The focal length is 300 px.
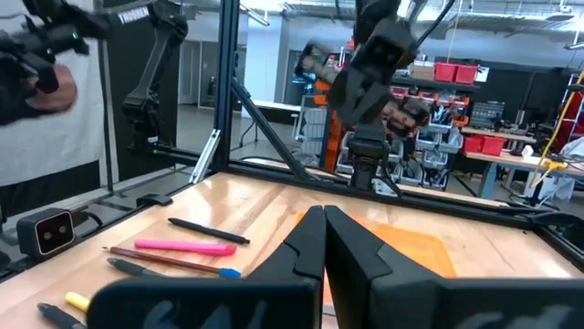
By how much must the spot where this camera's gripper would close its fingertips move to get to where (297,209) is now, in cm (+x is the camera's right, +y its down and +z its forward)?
(-0.4, 6.9, 48.0)

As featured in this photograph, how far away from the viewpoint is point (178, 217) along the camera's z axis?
50.3 cm

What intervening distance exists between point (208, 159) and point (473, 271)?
57.0 cm

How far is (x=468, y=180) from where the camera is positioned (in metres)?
3.431

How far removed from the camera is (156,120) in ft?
2.697

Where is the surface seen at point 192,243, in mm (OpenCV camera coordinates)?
(-143, 109, 416)

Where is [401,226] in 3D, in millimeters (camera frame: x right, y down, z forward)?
(209, 116, 569)

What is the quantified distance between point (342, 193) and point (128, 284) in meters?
0.680

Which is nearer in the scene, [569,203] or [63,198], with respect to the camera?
[63,198]

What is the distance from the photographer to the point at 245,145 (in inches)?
150.25

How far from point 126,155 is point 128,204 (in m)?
0.523

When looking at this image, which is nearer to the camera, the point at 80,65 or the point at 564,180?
the point at 80,65

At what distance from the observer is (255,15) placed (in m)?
4.728

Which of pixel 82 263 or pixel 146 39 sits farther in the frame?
pixel 146 39

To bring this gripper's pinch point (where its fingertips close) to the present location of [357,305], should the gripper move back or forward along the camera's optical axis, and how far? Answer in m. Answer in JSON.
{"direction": "back", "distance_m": 0.043}

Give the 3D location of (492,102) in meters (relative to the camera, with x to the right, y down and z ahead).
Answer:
(2.408, -0.763, 3.549)

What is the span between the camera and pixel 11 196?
1804mm

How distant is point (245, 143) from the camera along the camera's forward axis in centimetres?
388.5

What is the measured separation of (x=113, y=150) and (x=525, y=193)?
4131mm

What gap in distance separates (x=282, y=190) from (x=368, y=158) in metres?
0.211

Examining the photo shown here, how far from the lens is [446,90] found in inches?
81.13

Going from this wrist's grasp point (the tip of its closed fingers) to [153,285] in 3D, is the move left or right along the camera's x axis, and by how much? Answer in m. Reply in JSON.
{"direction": "left", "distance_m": 0.027}

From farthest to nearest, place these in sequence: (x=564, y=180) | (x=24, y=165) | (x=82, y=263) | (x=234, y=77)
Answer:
1. (x=564, y=180)
2. (x=24, y=165)
3. (x=234, y=77)
4. (x=82, y=263)

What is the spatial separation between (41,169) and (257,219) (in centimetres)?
215.1

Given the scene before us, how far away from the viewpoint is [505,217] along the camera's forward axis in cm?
63.0

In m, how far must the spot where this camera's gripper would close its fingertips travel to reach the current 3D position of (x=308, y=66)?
0.304

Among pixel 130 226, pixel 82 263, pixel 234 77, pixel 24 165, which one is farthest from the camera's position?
pixel 24 165
